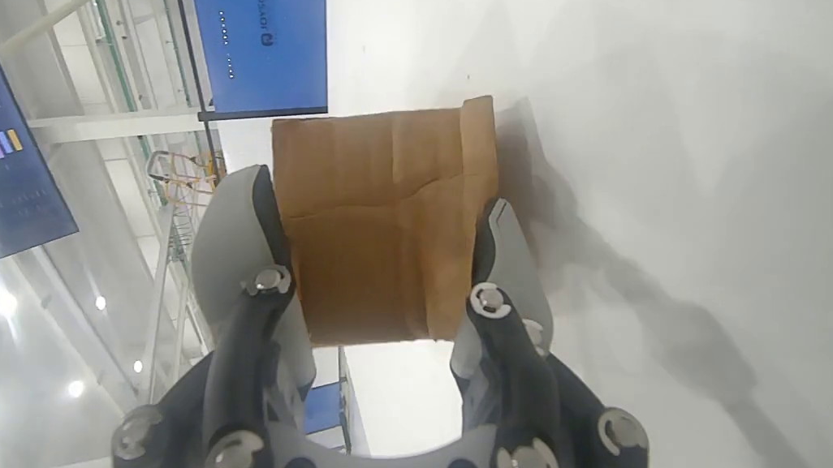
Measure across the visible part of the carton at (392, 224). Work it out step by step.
Actual span ≈ 8.1 cm
Edges: (380, 114), (405, 340)
Span in the image = √((405 - 380)² + (340 - 114)²) = 227 px
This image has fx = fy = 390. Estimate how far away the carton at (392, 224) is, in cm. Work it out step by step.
Depth = focal length × actual span / span in the image = 390 × 8.1 / 227 = 13.9 cm
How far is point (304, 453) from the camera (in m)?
0.062
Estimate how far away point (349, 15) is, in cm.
39.4
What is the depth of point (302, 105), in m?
3.226
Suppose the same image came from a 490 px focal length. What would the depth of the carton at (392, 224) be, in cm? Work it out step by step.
Depth = focal length × actual span / span in the image = 490 × 8.1 / 227 = 17.5 cm
